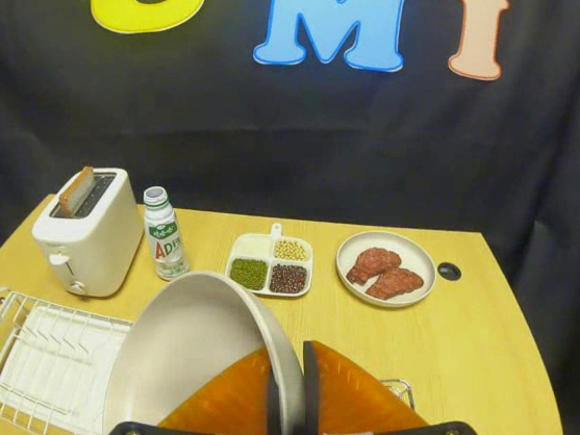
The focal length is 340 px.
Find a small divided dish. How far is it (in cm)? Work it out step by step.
Pixel: (268, 250)
Endpoints: (229, 256), (312, 262)
Span in the image = √((312 − 229)² + (262 − 256)²) = 83 px
Actual span ≈ 15.8 cm
Distance = focal length × actual span / span in the image = 340 × 15.8 / 83 = 64.7 cm
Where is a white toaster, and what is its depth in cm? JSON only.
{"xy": [86, 232], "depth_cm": 44.0}
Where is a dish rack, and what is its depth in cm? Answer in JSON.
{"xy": [35, 373], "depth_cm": 34.9}
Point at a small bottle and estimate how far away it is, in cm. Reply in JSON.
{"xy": [160, 219], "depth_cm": 49.1}
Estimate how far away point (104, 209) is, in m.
0.487
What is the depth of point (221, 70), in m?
0.663
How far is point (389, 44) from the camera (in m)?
0.662
